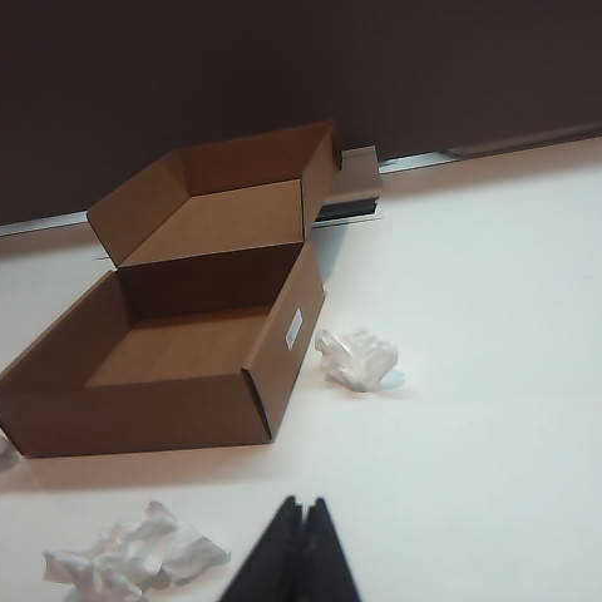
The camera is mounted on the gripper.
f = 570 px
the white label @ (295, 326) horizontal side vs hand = left
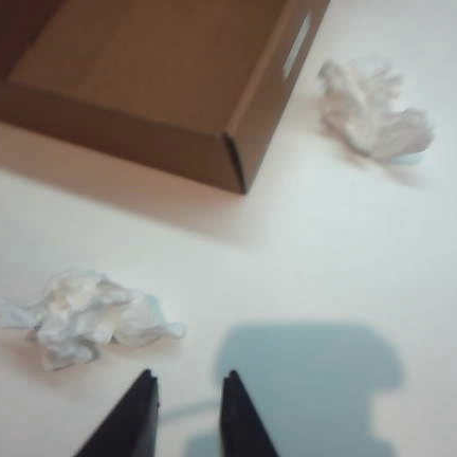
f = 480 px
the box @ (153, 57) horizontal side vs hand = left
